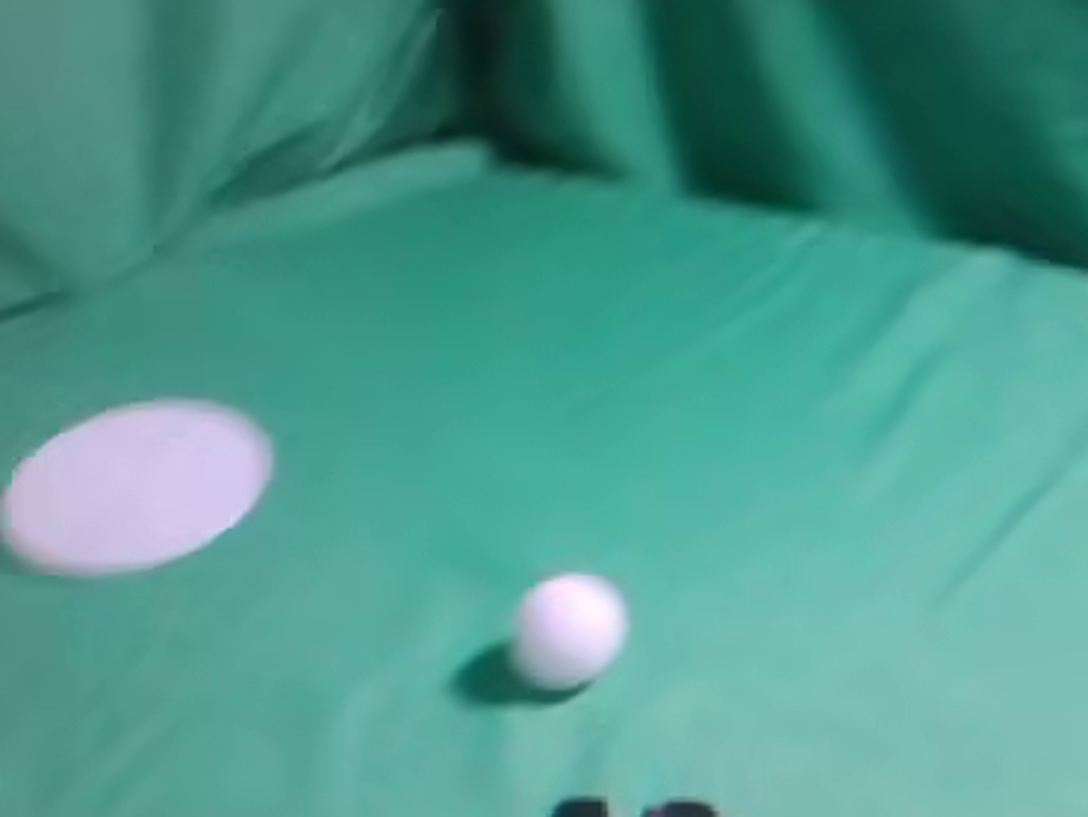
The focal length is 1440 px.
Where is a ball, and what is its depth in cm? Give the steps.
Position in the image: (570, 632)
Opposite edges: (569, 576), (569, 688)
Apparent size = 688 − 576 = 112 px
Real size ≈ 4.1 cm
Depth = focal length × real size / apparent size = 1440 × 4.1 / 112 = 52.7 cm
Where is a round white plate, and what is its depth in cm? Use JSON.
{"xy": [131, 491], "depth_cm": 70.0}
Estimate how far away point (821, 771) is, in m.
0.492
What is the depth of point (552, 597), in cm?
52.6
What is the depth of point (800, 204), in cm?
89.2
